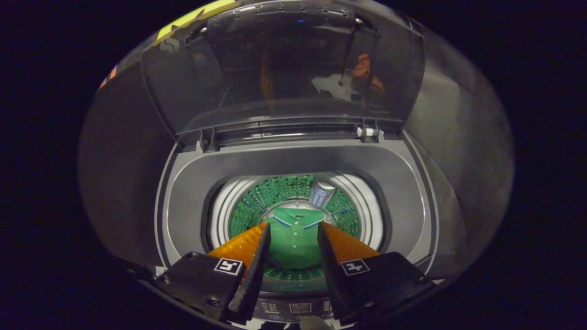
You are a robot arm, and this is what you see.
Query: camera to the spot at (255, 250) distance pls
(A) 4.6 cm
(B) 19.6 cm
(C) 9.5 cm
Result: (C)
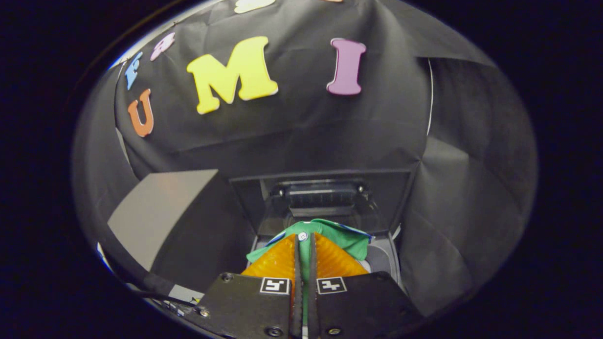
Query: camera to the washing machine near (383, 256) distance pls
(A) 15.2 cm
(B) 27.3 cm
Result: (B)
